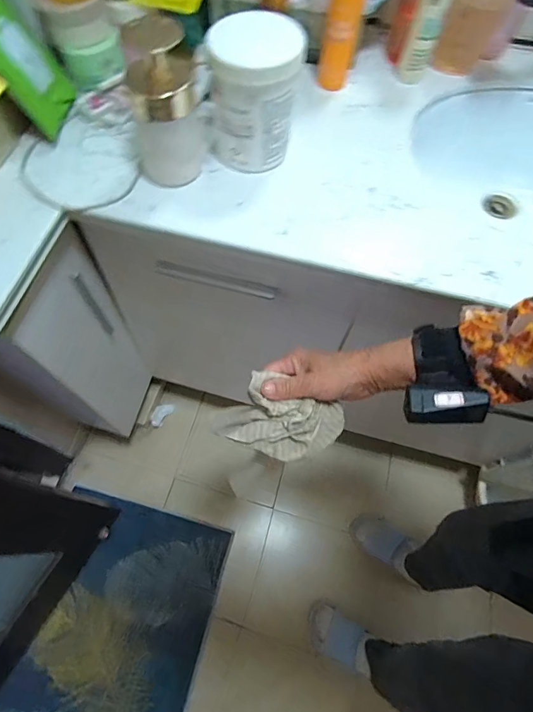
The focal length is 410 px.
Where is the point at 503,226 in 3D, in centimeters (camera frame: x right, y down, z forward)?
(45.6, -24.9, 83.3)

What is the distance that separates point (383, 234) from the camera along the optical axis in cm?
84.5

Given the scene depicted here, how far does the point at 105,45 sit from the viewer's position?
0.566 metres

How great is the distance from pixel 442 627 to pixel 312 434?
2.957ft

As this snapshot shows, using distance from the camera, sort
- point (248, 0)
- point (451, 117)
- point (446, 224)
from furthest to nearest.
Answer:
1. point (446, 224)
2. point (451, 117)
3. point (248, 0)

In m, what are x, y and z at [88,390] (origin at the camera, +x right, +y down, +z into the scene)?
(-0.456, 0.088, 1.008)

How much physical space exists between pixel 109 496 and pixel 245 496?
402 mm

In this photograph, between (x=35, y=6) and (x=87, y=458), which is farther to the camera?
(x=87, y=458)

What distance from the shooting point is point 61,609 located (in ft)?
3.358

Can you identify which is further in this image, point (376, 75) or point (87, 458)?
point (87, 458)

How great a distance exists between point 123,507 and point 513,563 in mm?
981

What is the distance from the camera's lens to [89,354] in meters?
1.002

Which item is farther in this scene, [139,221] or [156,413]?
[156,413]

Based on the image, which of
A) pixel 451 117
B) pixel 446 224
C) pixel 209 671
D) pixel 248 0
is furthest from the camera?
pixel 209 671

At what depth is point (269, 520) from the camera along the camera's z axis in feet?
3.883

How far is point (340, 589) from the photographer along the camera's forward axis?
1.096m

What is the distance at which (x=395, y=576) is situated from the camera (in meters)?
1.103

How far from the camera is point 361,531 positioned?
111.7 centimetres

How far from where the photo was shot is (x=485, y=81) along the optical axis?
702mm

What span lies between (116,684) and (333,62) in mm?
1388

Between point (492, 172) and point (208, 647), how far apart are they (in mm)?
1250

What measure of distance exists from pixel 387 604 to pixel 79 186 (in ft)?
3.819

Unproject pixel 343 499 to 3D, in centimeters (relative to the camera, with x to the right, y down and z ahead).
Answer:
(22.2, 42.4, 121.7)
